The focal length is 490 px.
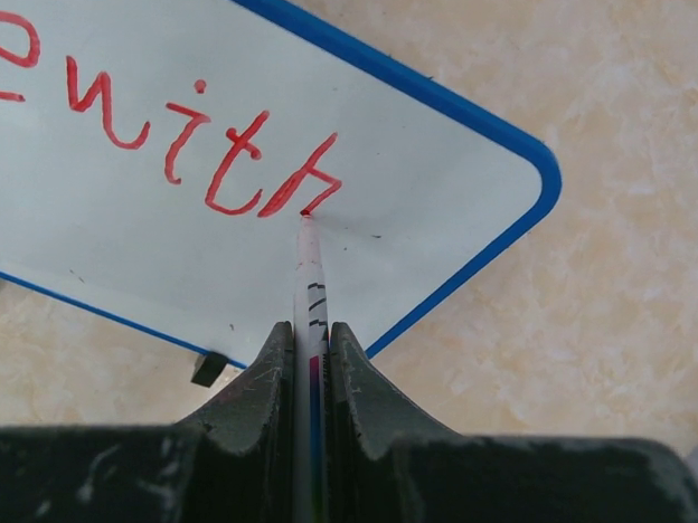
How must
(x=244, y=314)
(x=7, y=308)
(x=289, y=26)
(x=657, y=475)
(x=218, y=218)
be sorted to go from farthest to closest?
(x=7, y=308), (x=244, y=314), (x=218, y=218), (x=289, y=26), (x=657, y=475)

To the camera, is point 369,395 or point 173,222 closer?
point 369,395

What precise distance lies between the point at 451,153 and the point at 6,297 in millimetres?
276

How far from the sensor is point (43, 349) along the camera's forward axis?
0.947 feet

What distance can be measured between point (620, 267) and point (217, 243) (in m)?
0.322

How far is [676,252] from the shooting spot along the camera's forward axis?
15.55 inches

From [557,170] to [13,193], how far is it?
22.0 centimetres

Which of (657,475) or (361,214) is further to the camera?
(361,214)

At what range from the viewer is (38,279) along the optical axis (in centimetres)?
25.3

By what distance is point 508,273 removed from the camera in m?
0.361

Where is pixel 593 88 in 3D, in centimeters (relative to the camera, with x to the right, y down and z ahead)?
(17.8, -12.6, 35.8)

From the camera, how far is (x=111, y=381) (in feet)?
0.987

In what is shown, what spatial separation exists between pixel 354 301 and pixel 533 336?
0.653 feet

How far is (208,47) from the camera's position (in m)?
0.140

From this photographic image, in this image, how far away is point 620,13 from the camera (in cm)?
35.5

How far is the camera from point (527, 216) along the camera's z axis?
0.556 feet

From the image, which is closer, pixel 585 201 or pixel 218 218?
pixel 218 218

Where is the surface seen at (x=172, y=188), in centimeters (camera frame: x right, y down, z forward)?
(-7.0, -2.9, 18.9)

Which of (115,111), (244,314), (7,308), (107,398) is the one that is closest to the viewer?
(115,111)

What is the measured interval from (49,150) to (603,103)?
36.1 centimetres

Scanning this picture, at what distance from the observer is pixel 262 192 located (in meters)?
0.182

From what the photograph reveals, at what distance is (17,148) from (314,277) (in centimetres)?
13.8

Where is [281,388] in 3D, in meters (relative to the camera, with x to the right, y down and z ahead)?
(-0.013, 0.024, 0.091)
